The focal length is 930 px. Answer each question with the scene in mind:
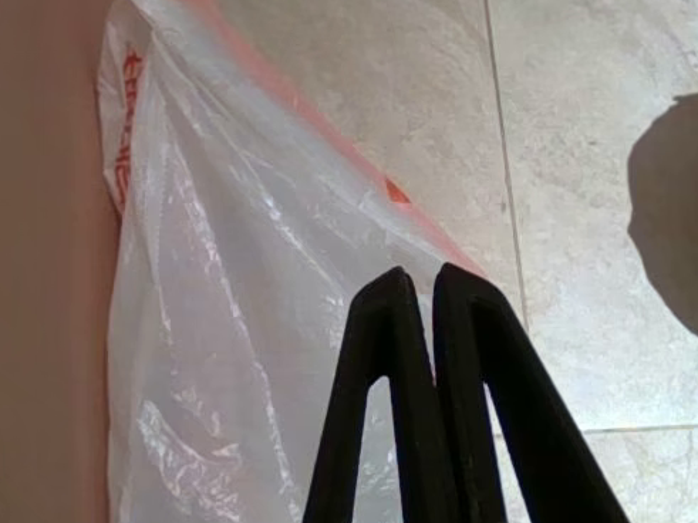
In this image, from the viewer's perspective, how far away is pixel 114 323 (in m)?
0.51

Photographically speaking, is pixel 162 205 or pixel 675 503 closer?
pixel 162 205

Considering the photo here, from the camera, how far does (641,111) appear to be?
82.3 cm

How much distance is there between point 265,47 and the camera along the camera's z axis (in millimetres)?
831

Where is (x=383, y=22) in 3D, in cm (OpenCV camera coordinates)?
(2.8, -20.9, 84.3)

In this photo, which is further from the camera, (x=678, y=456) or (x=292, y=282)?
(x=678, y=456)

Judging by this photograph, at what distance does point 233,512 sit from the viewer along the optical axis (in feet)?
1.62

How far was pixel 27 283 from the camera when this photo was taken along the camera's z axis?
40.6 cm

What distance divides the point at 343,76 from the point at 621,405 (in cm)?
36.1

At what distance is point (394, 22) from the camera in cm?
84.3

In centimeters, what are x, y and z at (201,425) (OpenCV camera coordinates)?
(-8.1, 8.9, 50.0)

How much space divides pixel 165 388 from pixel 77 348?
54mm

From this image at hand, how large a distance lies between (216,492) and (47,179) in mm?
183

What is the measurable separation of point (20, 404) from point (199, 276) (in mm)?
151

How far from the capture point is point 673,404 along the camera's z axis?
71.5 centimetres

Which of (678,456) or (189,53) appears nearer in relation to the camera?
(189,53)

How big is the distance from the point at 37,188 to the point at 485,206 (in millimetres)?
428

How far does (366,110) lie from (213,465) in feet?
1.31

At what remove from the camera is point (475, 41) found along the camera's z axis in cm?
84.0

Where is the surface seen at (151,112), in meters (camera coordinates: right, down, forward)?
(-0.110, -0.081, 0.519)

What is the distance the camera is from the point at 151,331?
0.50 meters
